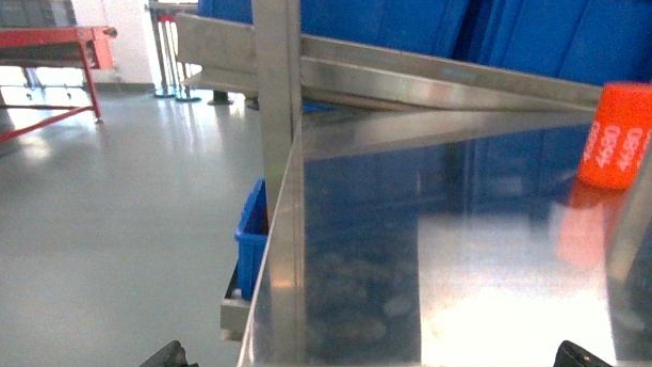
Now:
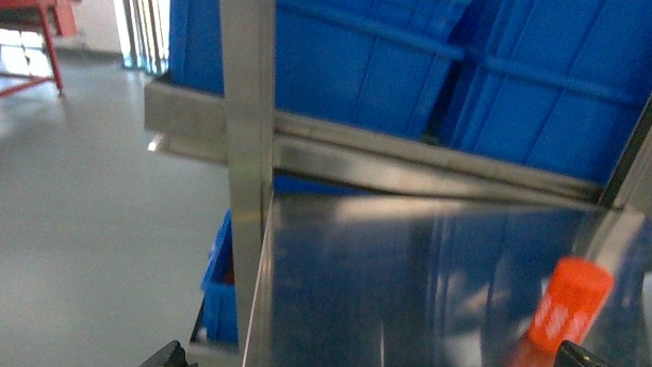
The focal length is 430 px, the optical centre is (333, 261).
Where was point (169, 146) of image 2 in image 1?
[201, 81]
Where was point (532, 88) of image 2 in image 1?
out of view
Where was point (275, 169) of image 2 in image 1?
[303, 91]
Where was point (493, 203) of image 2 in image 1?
[527, 113]
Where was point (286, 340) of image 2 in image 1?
[323, 184]
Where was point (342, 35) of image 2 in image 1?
out of view
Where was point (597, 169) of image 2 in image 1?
[637, 75]
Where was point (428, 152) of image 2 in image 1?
[456, 67]
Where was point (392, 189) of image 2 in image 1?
[421, 105]
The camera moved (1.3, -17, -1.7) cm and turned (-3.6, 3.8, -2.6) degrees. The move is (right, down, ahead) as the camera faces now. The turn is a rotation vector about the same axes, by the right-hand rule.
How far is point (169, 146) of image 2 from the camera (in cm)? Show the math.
Match in image 1: (201, 81)
Lens distortion: small
Corrected for the turn = (201, 81) rotated by (3.6, -3.8, 2.6) degrees = (174, 37)
Disparity in y = 37 - 146 = -109 px
Pixels from centre = 37 - 261 = -224 px
Depth = (focal length × move down - pixels from centre × move ahead) / disparity = (430 × (-17) - (-224) × (-1.7)) / (-109) = (-7310 - 380.8) / (-109) = -7690.8 / (-109) = 70.6 cm
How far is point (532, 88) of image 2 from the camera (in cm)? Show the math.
Match in image 1: out of view, so can't triangulate
Depth ≈ 68.4 cm
